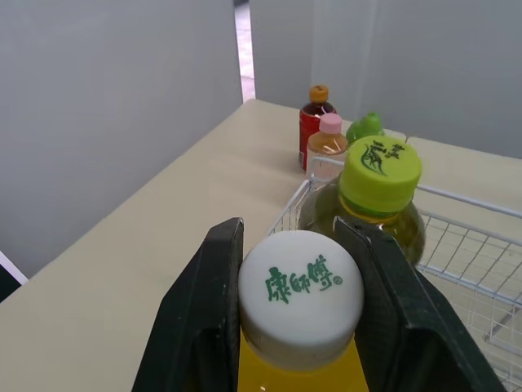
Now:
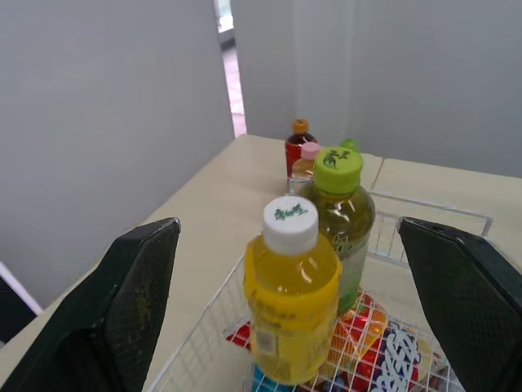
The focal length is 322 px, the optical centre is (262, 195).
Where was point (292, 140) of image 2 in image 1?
[308, 109]
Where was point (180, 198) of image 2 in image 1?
[180, 168]
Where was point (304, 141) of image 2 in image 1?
[323, 112]
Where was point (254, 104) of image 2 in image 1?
[266, 67]
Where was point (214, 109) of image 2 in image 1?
[222, 70]
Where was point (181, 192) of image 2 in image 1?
[181, 162]
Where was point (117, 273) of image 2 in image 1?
on the gripper
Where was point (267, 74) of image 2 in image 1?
[281, 33]
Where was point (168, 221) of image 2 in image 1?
on the gripper
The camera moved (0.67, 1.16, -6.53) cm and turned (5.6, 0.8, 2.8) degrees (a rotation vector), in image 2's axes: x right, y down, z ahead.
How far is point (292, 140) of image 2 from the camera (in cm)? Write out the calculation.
Match in image 1: (308, 109)
Lens distortion: small
Corrected for the turn = (308, 109) rotated by (-5.6, -0.8, -2.8) degrees = (299, 140)
Parallax in x = 299 - 292 = 7 px, too small to triangulate
Estimated depth ~ 59.2 cm
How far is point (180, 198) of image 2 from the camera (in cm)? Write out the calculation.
Match in image 1: (180, 168)
Lens distortion: small
Corrected for the turn = (180, 168) rotated by (-5.6, -0.8, -2.8) degrees = (175, 204)
Parallax in y = 204 - 198 = 6 px, too small to triangulate
Estimated depth ~ 70.4 cm
